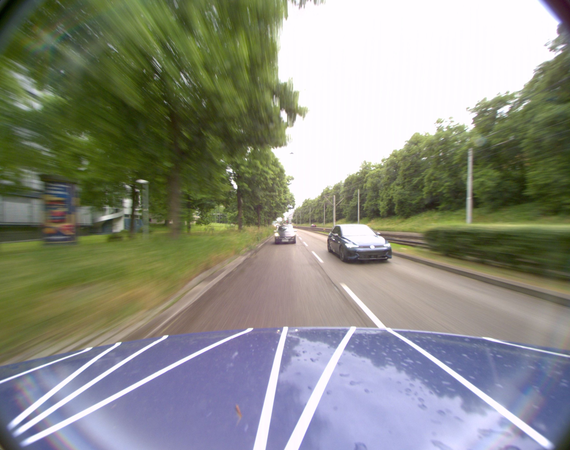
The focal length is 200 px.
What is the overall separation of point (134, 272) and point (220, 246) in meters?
3.69

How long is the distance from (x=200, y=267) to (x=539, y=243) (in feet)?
27.5

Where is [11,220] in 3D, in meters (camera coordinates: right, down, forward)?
(-27.30, -0.68, 19.93)

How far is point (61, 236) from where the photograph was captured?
1089 cm

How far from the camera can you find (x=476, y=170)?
85.8 feet

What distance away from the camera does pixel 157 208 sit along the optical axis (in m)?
19.6

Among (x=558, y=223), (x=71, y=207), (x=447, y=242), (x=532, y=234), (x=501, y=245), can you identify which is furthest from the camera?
(x=558, y=223)

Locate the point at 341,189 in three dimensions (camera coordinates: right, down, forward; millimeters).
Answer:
(18508, -12653, 66576)

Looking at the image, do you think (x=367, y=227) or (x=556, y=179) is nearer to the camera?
(x=556, y=179)

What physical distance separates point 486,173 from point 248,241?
98.9ft

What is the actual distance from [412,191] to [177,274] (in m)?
44.2

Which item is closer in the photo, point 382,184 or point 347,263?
point 347,263

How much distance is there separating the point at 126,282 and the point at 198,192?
4.64m

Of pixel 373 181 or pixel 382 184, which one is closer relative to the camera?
pixel 382 184

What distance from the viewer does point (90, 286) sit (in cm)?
365

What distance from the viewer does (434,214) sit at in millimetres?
34272

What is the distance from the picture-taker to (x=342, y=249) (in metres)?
8.34

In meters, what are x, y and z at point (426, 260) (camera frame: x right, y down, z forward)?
(5.14, 1.21, 7.33)

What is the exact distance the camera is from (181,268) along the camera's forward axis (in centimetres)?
485

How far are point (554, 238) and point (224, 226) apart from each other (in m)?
53.8

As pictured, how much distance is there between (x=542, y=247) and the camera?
4687 mm

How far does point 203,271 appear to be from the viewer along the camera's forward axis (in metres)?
5.85

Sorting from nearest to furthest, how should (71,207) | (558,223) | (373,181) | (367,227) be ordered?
1. (71,207)
2. (558,223)
3. (367,227)
4. (373,181)
